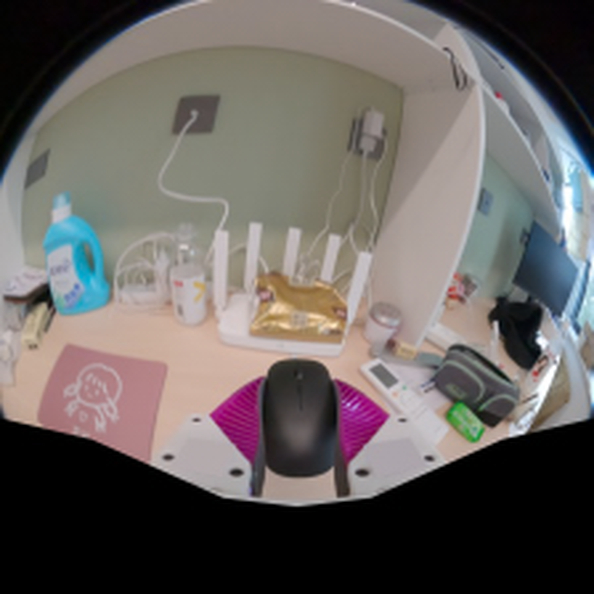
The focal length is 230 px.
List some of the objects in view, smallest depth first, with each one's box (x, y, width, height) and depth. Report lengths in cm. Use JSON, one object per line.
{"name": "green packet", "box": [446, 403, 39, 40], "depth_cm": 27.4}
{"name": "white remote control", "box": [361, 358, 87, 85], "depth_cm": 31.6}
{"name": "clear plastic bottle", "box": [170, 223, 37, 103], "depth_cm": 35.8}
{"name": "gold foil package", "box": [249, 273, 98, 72], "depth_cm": 37.1}
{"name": "white wifi router", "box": [212, 223, 159, 132], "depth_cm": 41.3}
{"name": "glass jar", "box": [363, 302, 37, 43], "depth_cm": 42.2}

